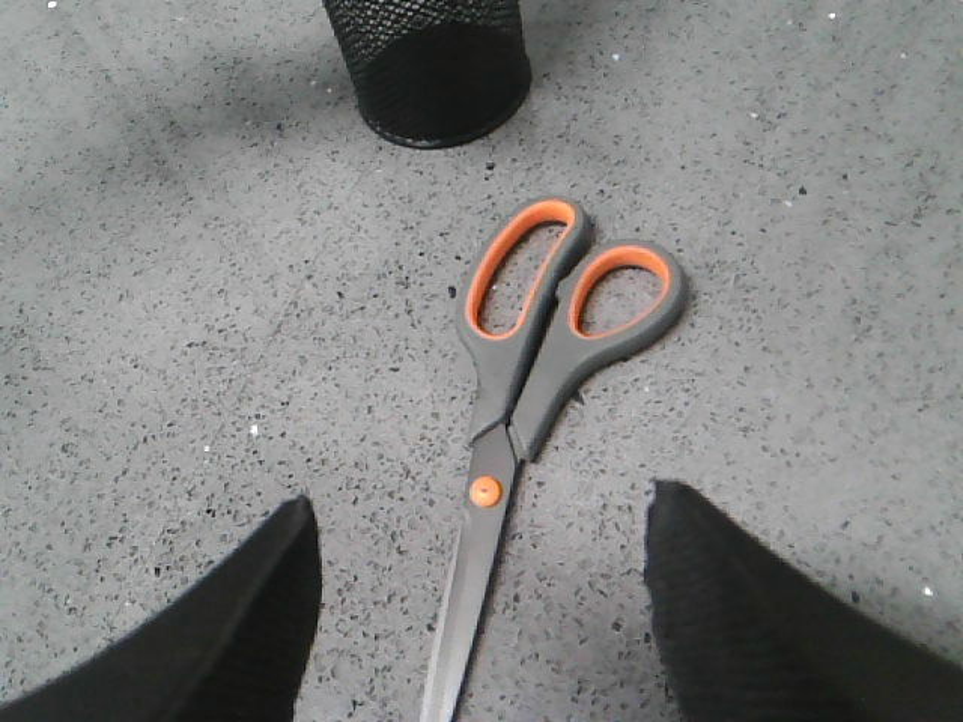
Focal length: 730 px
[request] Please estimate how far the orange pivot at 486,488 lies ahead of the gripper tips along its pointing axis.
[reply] It's 4.1 in.
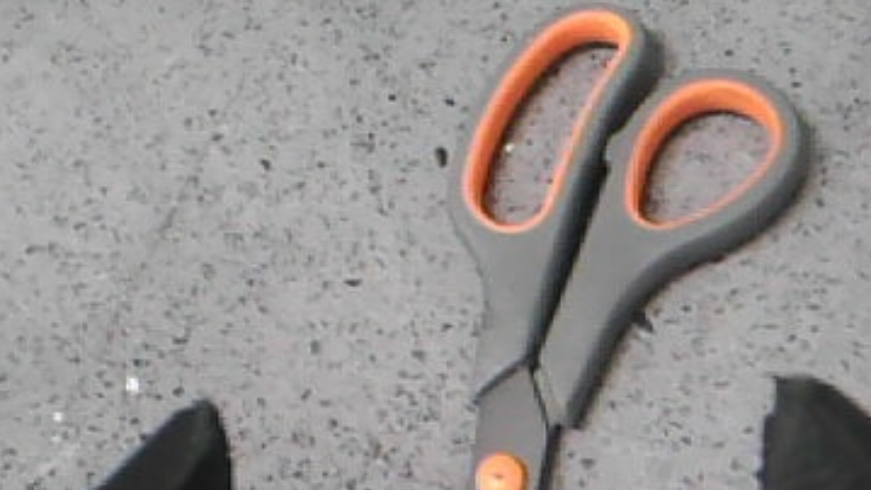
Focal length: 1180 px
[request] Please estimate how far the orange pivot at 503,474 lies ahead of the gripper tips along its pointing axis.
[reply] It's 4.0 in.
